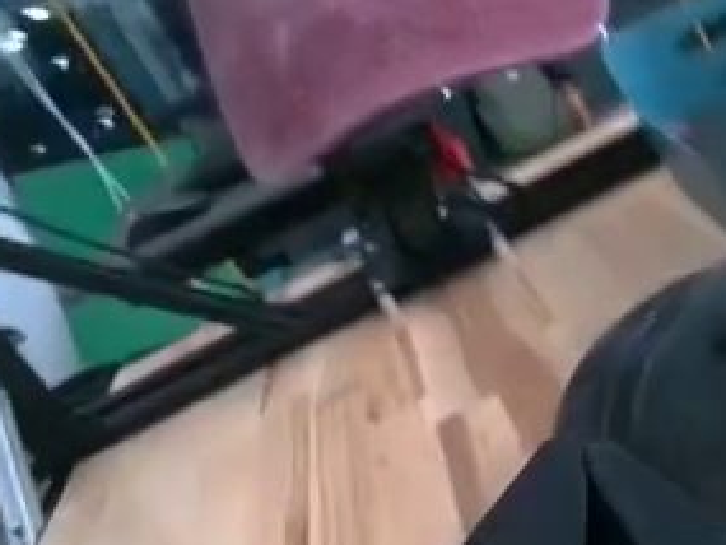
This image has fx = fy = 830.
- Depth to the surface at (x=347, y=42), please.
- Depth: 324 mm.
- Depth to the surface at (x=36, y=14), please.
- Depth: 3413 mm.
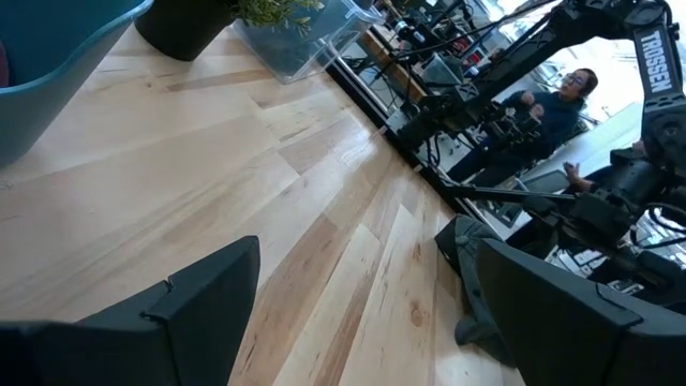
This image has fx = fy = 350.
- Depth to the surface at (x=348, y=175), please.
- Depth: 522 mm.
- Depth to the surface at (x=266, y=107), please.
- Depth: 466 mm.
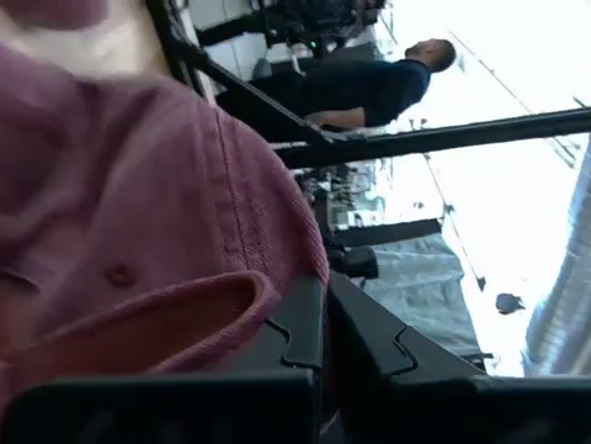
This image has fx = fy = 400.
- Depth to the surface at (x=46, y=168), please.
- Depth: 200 mm.
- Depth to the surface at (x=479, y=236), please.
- Depth: 3803 mm.
